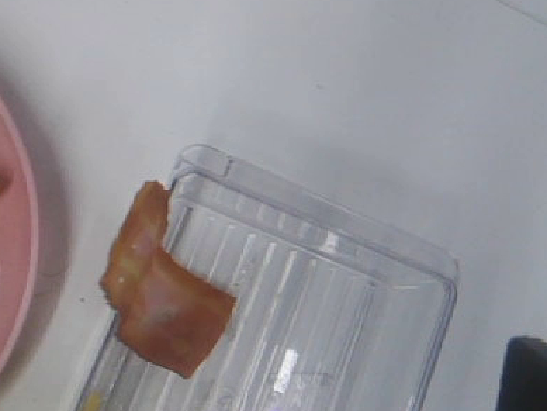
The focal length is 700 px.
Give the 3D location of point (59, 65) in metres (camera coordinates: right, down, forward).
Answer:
(-0.097, -0.063, 0.314)

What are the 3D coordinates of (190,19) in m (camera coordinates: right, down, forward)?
(-0.039, -0.089, 0.332)

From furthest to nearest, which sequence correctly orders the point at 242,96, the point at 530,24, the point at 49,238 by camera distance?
1. the point at 530,24
2. the point at 242,96
3. the point at 49,238

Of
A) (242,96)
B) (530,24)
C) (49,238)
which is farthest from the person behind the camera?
(530,24)

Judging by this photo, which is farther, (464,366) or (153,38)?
(464,366)

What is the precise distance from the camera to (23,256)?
0.939 feet

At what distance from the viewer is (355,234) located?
1.130 ft

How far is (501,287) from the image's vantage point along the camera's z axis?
36.5cm

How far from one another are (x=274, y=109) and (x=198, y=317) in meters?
0.106

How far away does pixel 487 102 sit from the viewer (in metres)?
0.372

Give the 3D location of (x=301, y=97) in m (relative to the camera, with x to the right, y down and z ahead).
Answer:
(0.014, -0.053, 0.344)

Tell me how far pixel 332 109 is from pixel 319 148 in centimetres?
2.1

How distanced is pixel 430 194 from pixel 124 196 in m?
0.153

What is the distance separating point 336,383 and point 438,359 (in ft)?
0.174

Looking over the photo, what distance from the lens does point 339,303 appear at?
0.340 metres

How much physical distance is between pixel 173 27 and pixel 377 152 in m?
0.117

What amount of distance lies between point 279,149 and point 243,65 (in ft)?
0.144

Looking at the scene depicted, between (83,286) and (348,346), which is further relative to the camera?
(348,346)

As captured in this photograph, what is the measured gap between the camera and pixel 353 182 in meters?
0.348

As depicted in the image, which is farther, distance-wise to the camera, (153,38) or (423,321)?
(423,321)

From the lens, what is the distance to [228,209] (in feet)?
1.079

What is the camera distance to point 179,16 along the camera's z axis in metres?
0.331

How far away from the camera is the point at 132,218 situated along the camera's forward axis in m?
0.231
